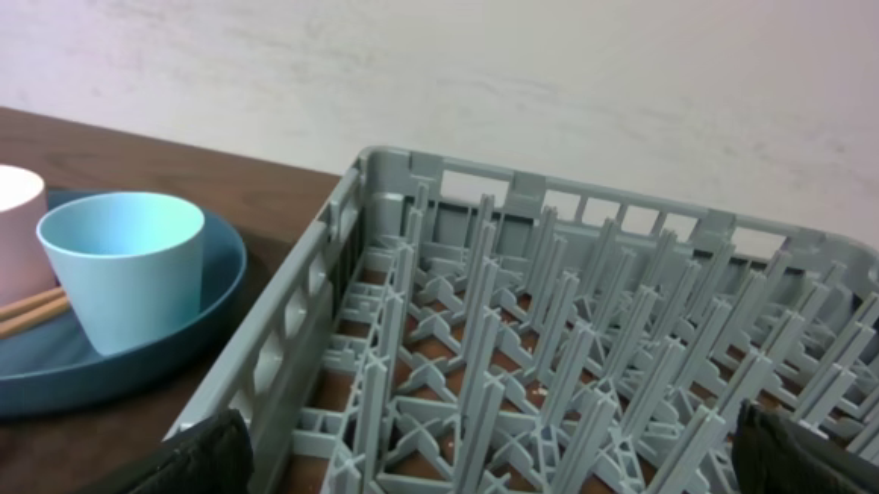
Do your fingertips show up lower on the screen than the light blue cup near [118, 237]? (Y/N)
Y
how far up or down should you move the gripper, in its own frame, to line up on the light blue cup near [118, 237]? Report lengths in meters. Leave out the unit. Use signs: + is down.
0.032
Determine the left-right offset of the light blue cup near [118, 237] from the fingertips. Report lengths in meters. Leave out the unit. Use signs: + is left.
0.218
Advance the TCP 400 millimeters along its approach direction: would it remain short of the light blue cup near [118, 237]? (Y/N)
N
